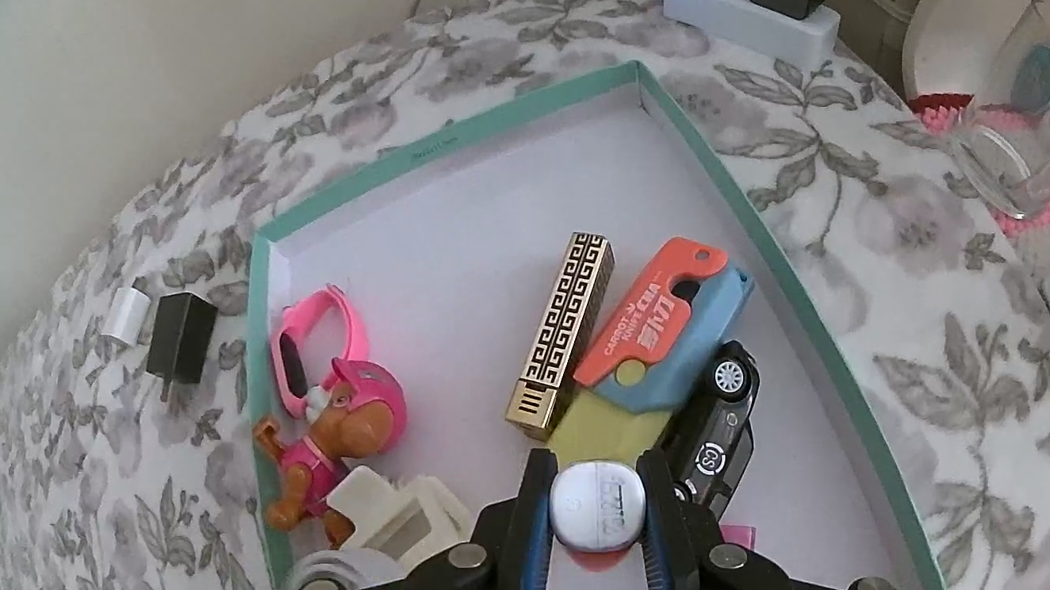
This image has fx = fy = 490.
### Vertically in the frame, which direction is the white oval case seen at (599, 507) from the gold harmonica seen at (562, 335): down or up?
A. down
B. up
A

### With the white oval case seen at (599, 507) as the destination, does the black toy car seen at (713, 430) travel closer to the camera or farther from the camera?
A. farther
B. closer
B

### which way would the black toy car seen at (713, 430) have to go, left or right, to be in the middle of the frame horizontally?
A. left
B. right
A

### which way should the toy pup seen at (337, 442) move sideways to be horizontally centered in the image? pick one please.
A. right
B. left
A

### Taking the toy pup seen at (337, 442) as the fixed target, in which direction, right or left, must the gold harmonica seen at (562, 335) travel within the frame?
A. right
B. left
B

